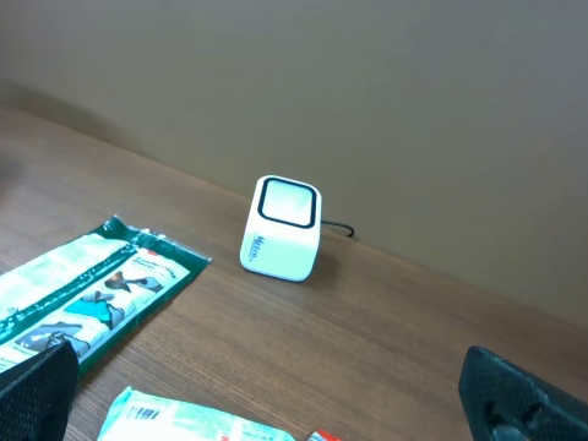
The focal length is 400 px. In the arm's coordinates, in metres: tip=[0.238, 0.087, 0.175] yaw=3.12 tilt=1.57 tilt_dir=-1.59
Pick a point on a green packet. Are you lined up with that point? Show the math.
Green packet: pixel (79, 295)
Going straight down, the gripper lands: below the picture
Offset right in the picture ≈ -0.133 m
Offset up in the picture ≈ 0.217 m
Picture right, in the arm's axes = (cos(yaw), sin(yaw)) = (cos(3.12), sin(3.12)) = (-1.000, 0.022)
Picture up, in the arm's axes = (-sin(yaw), cos(yaw)) = (-0.022, -1.000)
Move = offset right × picture right + offset up × picture up = -0.133 × (-1.000, 0.022) + 0.217 × (-0.022, -1.000) = (0.128, -0.220) m
New position = tip + move = (0.238, 0.087) + (0.128, -0.220) = (0.366, -0.133) m
Length of the move = √(0.128² + (-0.220)²) = 0.255 m
Lined up (within 0.02 m)? 0.255 ≥ 0.02, so no
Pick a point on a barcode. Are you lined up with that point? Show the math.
Barcode: pixel (139, 414)
Going straight down, the gripper lands: below the picture
Offset right in the picture ≈ -0.046 m
Offset up in the picture ≈ 0.107 m
Picture right, in the arm's axes = (cos(yaw), sin(yaw)) = (cos(3.12), sin(3.12)) = (-1.000, 0.022)
Picture up, in the arm's axes = (-sin(yaw), cos(yaw)) = (-0.022, -1.000)
Move = offset right × picture right + offset up × picture up = -0.046 × (-1.000, 0.022) + 0.107 × (-0.022, -1.000) = (0.044, -0.108) m
New position = tip + move = (0.238, 0.087) + (0.044, -0.108) = (0.282, -0.021) m
Length of the move = √(0.044² + (-0.108)²) = 0.117 m
Lined up (within 0.02 m)? 0.117 ≥ 0.02, so no
